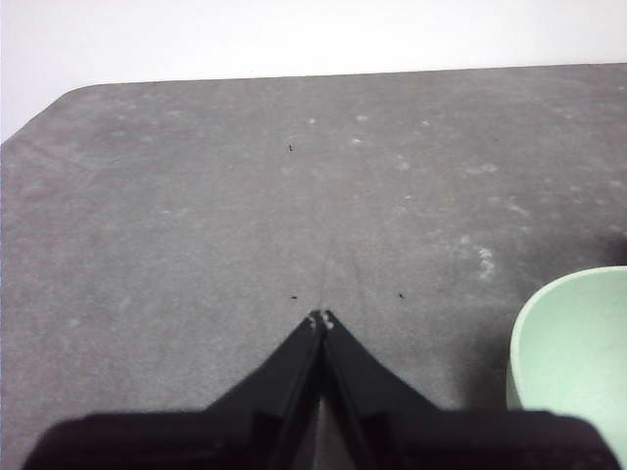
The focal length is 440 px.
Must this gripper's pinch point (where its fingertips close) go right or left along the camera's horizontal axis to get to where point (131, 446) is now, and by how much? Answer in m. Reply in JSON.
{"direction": "left", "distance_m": 0.022}

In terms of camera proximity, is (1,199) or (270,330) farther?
(1,199)

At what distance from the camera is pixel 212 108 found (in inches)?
24.29

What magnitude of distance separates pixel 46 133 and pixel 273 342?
1.519 feet

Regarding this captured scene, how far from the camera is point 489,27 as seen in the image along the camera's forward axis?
2.325 feet

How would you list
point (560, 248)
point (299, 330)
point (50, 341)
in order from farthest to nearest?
point (560, 248)
point (50, 341)
point (299, 330)

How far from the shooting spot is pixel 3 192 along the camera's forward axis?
43.6 centimetres

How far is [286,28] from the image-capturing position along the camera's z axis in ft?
2.270

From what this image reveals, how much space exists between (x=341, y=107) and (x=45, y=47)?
0.471 m

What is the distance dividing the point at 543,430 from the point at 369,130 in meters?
0.511

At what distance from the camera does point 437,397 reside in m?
0.242

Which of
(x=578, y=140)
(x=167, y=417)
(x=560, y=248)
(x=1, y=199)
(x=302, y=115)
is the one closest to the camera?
(x=167, y=417)

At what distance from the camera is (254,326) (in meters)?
0.287

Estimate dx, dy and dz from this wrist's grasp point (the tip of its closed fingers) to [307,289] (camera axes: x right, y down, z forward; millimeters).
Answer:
(-10, 11, 181)

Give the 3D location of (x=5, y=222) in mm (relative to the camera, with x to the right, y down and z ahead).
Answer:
(-278, -11, 393)

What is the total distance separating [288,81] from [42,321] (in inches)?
20.73

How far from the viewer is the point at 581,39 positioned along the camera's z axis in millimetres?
728

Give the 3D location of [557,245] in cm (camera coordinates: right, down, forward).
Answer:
(18.4, 0.7, 34.7)

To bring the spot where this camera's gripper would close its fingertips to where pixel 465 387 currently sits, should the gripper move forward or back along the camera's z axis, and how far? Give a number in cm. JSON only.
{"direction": "forward", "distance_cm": 11.4}

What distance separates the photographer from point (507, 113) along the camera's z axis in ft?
1.882

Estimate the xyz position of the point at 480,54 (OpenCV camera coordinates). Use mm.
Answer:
(261, -297, 731)

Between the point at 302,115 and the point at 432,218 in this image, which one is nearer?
the point at 432,218

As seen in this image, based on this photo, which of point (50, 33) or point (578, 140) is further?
point (50, 33)

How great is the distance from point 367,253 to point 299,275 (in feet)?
0.191

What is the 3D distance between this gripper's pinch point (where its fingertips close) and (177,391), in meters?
0.154

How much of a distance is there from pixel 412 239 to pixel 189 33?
20.91 inches

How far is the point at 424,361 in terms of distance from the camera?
10.28 inches
